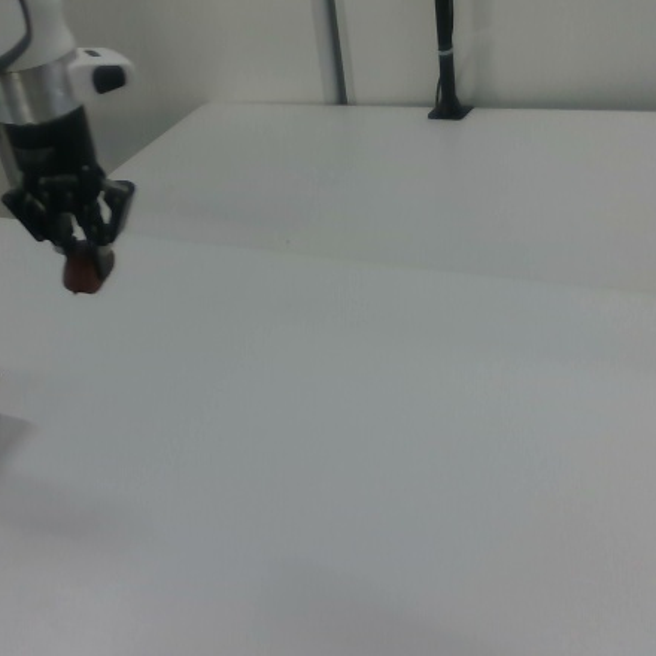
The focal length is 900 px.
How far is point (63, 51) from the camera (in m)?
0.795
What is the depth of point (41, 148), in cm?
81.4
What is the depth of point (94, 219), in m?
0.884
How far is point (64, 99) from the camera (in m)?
0.797
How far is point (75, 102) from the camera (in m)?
0.808
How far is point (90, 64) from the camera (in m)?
0.804
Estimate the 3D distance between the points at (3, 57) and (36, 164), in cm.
12.9
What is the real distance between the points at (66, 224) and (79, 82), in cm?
16.5
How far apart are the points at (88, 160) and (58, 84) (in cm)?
8.2
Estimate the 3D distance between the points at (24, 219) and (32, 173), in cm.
7.9
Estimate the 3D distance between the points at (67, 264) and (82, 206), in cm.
7.9
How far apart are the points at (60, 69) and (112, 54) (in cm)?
6.8
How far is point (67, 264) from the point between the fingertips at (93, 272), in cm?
2.7
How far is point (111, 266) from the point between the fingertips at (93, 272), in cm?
2.8
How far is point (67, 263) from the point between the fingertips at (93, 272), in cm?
2.8
